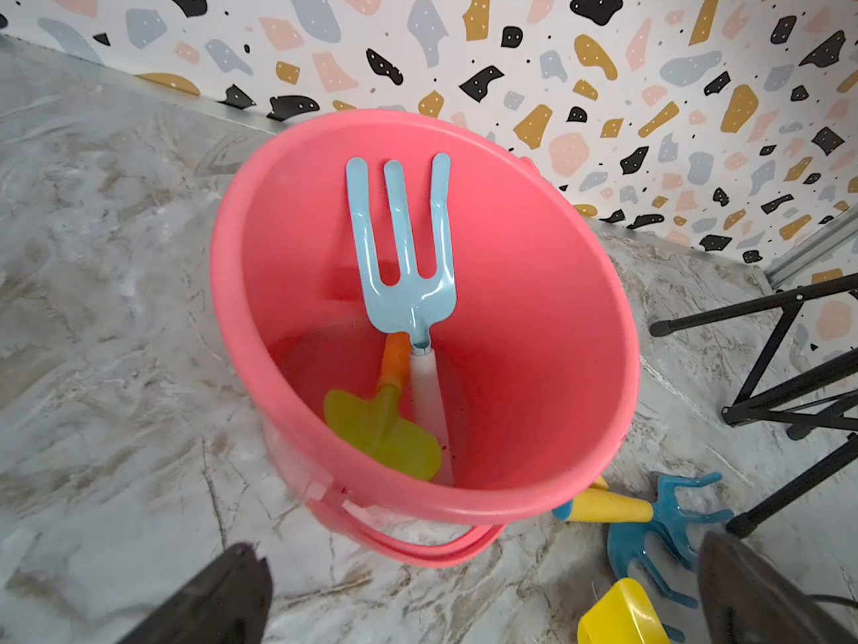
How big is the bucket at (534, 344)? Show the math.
Physical span ≈ 19.6 cm
Edge pixels: (338, 113), (508, 522)
Apparent span = √((508 - 338)² + (522 - 113)²) = 443 px
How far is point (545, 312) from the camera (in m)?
0.299
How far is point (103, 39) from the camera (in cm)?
38.5
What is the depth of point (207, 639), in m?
0.073
